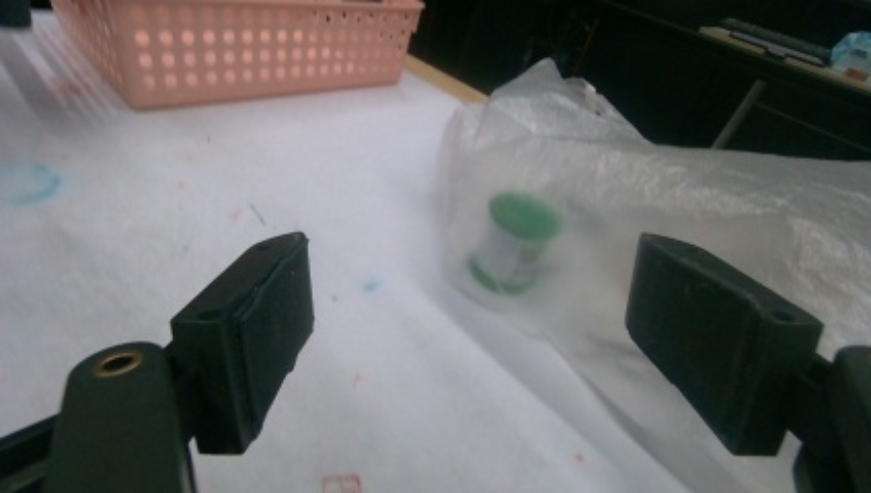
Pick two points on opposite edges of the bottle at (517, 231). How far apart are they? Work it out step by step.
Actual size: about 5.3 cm
Edges: (497, 290), (530, 197)
Apparent size = sqrt((530 - 497)^2 + (290 - 197)^2) = 99 px
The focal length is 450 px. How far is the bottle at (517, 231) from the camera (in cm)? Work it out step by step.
Distance = focal length * actual size / apparent size = 450 * 5.3 / 99 = 24.1 cm
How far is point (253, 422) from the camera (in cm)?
7.2
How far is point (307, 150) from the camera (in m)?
0.339
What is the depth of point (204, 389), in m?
0.067
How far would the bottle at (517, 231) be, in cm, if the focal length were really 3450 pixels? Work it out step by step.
Distance = focal length * actual size / apparent size = 3450 * 5.3 / 99 = 184.7 cm
